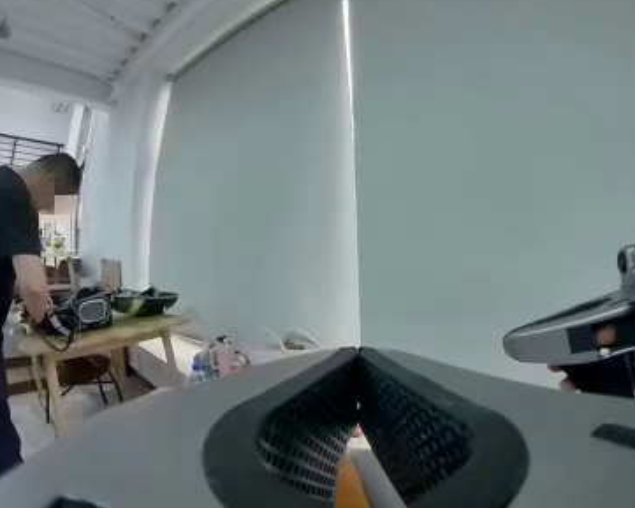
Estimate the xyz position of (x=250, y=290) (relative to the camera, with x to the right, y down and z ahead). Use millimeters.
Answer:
(-349, 196, 1402)

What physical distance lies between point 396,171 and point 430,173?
0.127 metres

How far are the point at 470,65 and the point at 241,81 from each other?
50.27 inches

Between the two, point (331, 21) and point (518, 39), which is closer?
point (518, 39)

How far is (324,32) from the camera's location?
3.438 ft

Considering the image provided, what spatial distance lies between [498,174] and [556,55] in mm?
503

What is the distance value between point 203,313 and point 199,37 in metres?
1.942

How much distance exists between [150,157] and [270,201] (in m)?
1.367

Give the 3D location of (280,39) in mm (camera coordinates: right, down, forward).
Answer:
(-246, -1188, 1210)

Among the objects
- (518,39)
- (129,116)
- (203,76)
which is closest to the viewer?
(518,39)

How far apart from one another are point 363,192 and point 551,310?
785 millimetres

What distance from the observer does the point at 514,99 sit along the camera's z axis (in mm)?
644

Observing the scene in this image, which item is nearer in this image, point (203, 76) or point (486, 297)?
point (486, 297)

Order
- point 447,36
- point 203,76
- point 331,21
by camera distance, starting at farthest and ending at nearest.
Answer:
point 203,76, point 331,21, point 447,36

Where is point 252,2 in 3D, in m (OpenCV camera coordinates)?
(-0.466, -1.526, 1.214)

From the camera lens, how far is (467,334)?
32.04 inches

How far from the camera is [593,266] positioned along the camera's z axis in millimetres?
565

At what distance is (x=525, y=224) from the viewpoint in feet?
2.235

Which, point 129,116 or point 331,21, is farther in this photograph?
point 129,116

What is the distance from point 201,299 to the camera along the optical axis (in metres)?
1.672

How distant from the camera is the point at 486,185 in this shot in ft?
2.425

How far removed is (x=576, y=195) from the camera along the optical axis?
1.892 feet

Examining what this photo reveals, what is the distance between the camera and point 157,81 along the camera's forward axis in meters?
1.863
